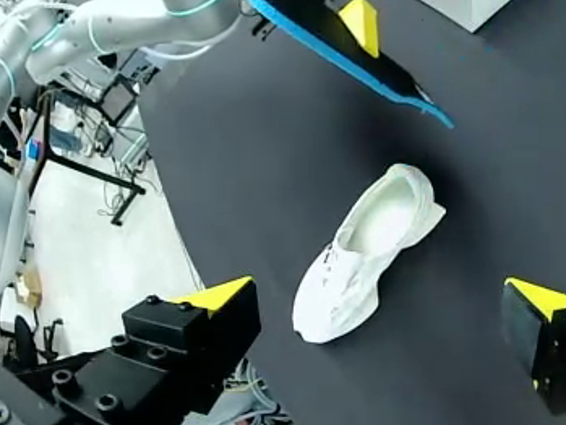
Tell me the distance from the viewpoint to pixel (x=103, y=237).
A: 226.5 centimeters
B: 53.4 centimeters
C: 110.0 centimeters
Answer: A
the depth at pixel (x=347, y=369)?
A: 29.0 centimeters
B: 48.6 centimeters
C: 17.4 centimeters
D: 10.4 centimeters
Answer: B
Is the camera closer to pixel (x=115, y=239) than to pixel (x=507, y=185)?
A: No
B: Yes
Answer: A
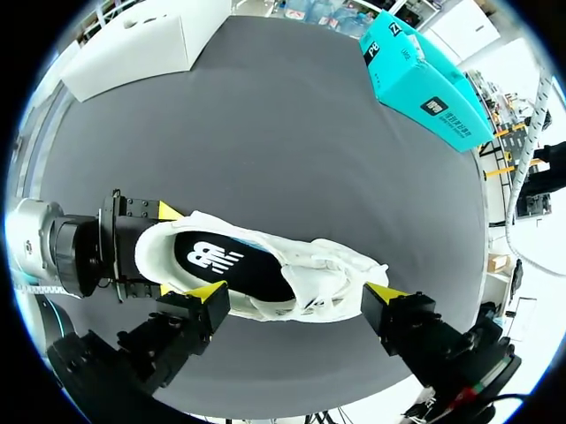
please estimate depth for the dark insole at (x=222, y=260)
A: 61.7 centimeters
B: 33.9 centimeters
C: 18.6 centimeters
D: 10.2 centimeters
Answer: C
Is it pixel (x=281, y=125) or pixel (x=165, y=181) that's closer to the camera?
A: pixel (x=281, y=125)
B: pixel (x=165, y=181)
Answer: B
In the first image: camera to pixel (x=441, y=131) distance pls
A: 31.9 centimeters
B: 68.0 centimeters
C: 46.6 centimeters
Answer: C
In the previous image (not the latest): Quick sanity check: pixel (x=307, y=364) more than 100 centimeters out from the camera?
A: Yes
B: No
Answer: B
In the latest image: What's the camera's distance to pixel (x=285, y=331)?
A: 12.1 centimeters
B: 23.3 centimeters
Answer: B
